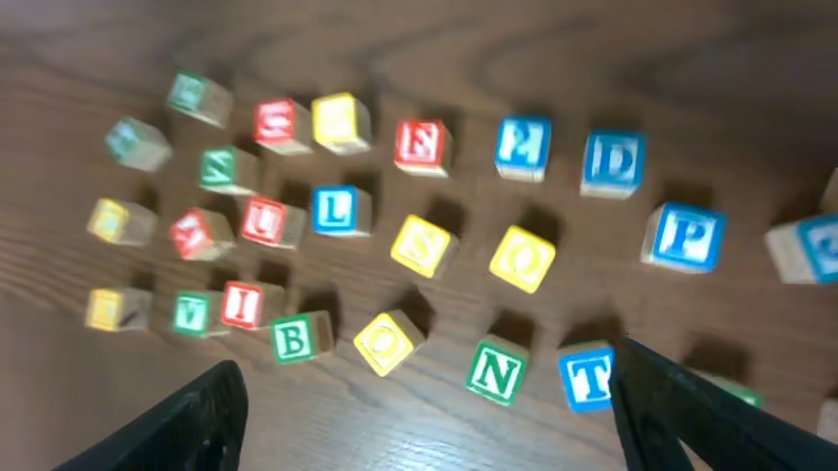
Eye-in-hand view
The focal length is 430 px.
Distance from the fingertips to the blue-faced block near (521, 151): 8 inches.
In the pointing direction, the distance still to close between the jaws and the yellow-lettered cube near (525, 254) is 6 inches.
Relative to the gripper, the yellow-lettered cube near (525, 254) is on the right.
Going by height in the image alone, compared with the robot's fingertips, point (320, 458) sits lower.
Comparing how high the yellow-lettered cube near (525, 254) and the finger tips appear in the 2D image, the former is higher.
